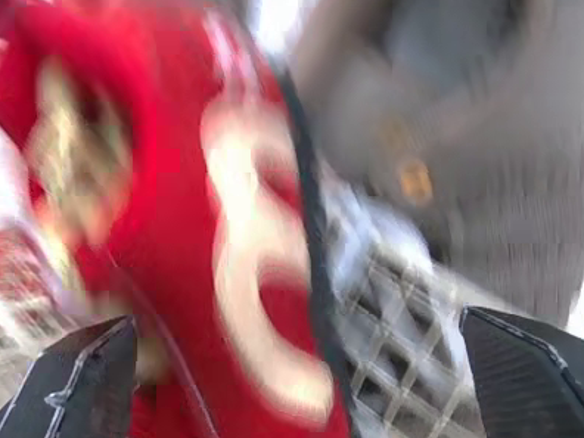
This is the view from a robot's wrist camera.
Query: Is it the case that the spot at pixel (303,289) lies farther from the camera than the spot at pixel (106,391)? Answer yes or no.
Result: Yes
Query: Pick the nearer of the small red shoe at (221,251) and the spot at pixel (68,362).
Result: Going with the spot at pixel (68,362).
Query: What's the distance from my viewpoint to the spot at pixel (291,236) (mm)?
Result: That's 103 millimetres.
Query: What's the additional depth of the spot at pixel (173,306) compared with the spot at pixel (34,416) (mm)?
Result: About 32 millimetres further away.
